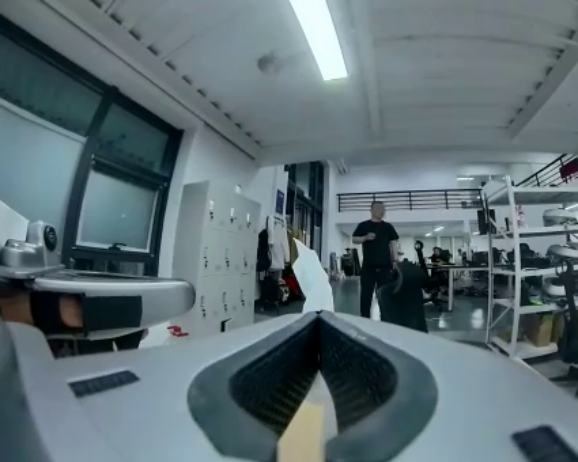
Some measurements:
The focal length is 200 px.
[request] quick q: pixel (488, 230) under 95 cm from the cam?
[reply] no
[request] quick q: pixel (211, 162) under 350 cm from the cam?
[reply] yes
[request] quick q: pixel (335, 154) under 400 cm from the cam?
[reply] yes
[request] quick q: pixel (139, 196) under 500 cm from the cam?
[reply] yes
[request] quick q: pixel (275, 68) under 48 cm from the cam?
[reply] no
